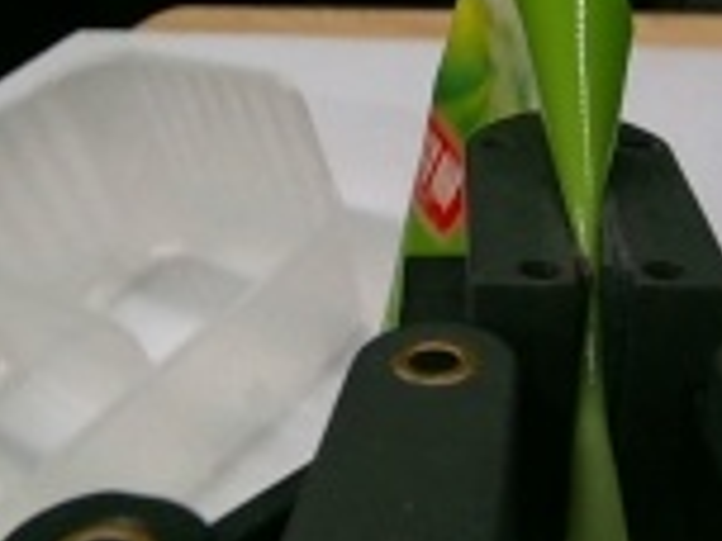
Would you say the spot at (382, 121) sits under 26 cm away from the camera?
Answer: No.
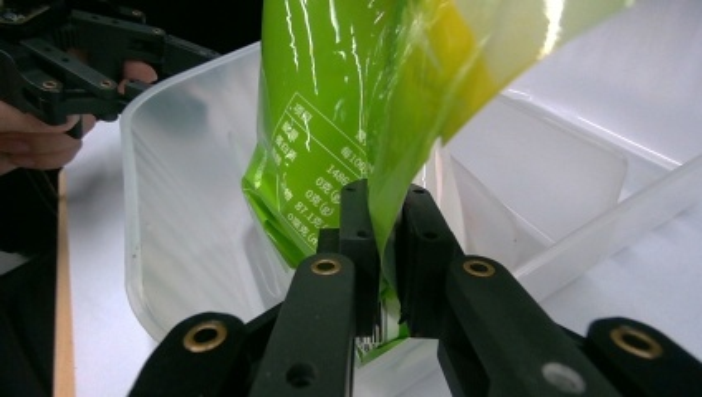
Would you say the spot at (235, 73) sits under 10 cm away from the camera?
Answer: No.
